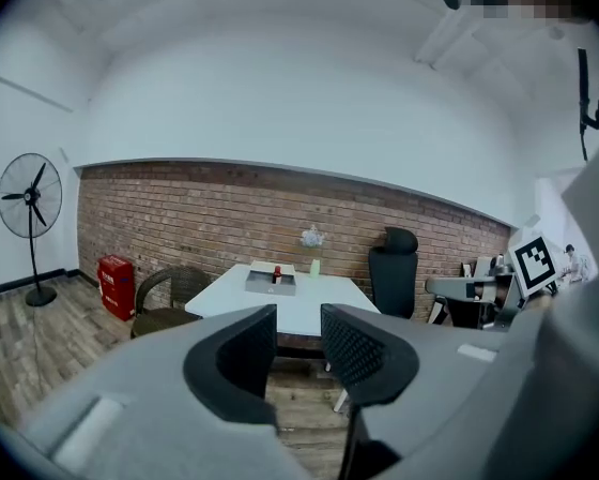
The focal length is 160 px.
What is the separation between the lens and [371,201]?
3.554ft

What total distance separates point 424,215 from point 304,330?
124.9 cm

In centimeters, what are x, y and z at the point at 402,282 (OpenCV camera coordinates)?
(73.4, 31.2, 103.2)

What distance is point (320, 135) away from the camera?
875 mm

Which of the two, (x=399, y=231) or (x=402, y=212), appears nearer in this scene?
(x=399, y=231)

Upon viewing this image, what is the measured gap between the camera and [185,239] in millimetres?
1081

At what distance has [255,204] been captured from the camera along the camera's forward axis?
1066 millimetres

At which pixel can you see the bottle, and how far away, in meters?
[276,272], 0.824 meters

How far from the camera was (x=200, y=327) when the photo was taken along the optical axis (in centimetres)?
7.3

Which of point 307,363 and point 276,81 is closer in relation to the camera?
point 276,81

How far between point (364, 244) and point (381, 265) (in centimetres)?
20.8

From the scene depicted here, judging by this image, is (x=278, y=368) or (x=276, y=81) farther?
(x=278, y=368)

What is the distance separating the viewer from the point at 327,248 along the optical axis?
3.657 ft

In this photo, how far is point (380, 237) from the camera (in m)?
1.116

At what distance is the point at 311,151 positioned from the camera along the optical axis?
35.04 inches

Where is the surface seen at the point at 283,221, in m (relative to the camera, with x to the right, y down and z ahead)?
(-0.106, -0.127, 1.085)

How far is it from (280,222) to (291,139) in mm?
538

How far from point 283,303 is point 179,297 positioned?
877mm
